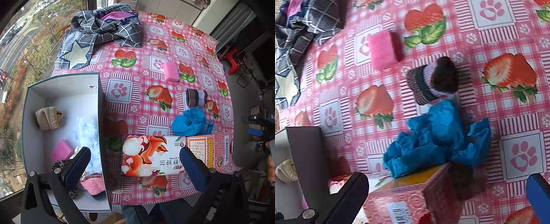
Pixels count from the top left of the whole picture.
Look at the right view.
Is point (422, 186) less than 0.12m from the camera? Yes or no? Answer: no
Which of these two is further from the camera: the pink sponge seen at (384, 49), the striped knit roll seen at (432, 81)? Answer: the pink sponge
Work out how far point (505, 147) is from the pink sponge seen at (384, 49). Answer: 26.2cm
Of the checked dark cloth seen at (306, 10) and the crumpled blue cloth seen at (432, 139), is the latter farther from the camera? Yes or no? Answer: no
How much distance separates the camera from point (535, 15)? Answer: 24.3cm
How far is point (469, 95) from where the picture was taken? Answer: 28.5cm
